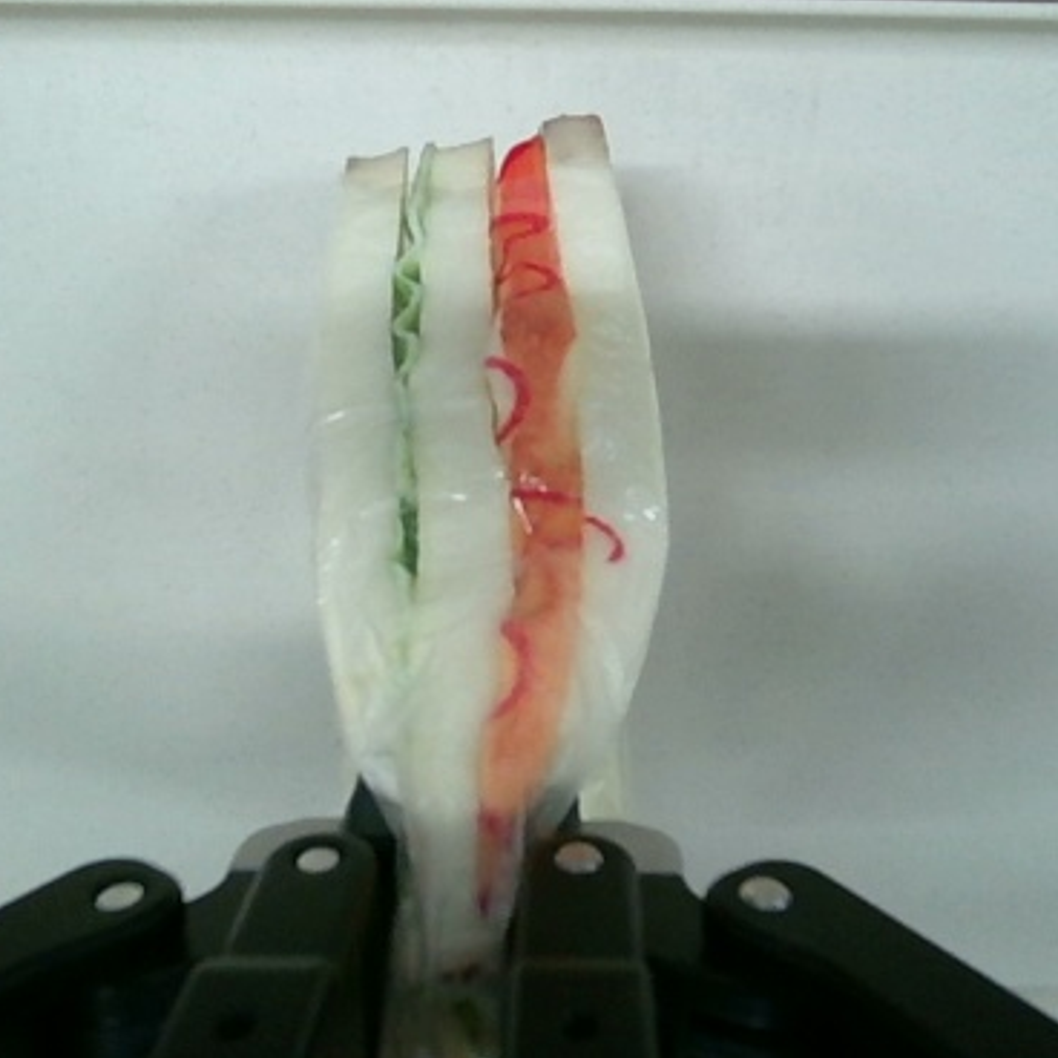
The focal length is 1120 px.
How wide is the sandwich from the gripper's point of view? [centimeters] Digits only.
4.2
